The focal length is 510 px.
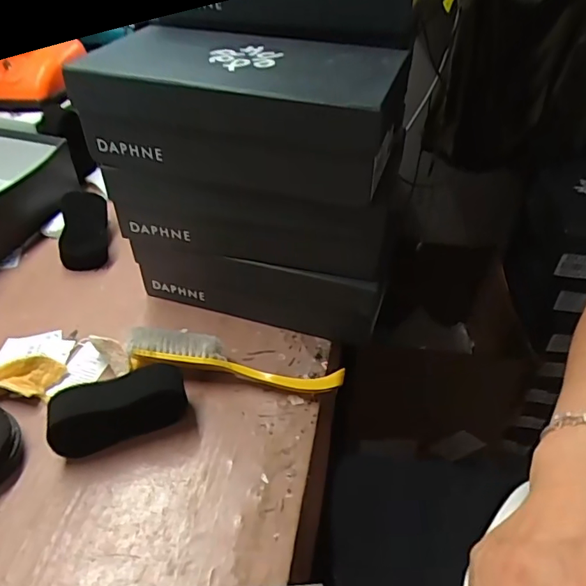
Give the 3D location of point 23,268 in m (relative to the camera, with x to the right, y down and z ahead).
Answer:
(-0.363, -0.033, 0.688)

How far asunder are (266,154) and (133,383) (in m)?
0.24

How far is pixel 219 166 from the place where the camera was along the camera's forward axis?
48.0 centimetres

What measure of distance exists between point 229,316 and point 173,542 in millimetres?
266

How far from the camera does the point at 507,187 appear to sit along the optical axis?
3.850 feet

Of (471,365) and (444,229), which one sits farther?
(444,229)

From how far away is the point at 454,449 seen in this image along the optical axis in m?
1.12

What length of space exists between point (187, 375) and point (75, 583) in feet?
0.70

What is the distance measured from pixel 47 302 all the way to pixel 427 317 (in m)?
0.91

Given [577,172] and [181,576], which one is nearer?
[181,576]

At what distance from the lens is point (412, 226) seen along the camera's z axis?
44.06 inches

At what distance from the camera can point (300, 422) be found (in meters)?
0.52

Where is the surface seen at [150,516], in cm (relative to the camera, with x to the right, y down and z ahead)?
(-12.3, 19.4, 44.4)

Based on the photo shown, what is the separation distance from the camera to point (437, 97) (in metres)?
1.04

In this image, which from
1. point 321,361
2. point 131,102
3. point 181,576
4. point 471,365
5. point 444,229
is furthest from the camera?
point 444,229

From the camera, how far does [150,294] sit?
647mm

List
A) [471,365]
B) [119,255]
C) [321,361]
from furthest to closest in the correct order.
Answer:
[471,365] → [119,255] → [321,361]

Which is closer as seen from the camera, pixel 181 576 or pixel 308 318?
pixel 181 576

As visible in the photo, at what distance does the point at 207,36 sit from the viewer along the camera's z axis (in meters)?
0.51

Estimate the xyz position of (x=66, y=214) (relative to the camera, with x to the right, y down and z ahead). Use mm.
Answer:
(-314, -109, 707)

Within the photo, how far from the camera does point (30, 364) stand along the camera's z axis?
1.753 ft

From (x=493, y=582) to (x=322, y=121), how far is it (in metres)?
0.35

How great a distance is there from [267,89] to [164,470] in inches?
13.99
